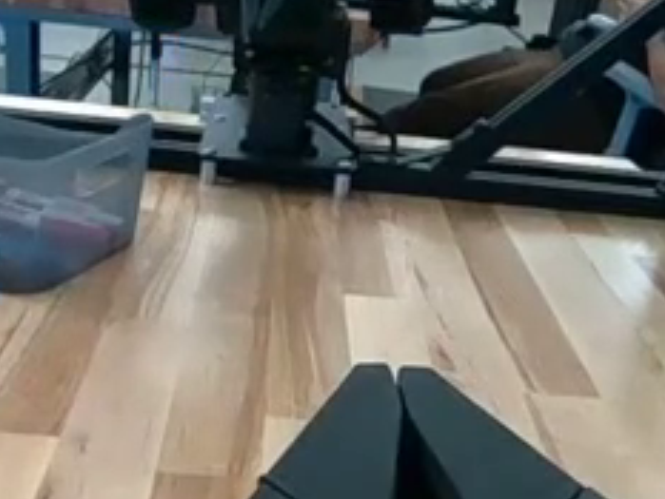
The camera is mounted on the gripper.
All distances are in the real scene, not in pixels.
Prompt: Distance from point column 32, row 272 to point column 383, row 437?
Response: Approximately 18.0 inches.

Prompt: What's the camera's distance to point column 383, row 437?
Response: Maybe 3.3 inches.

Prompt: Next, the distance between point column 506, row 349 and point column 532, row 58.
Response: Best guess: 79.2 inches.

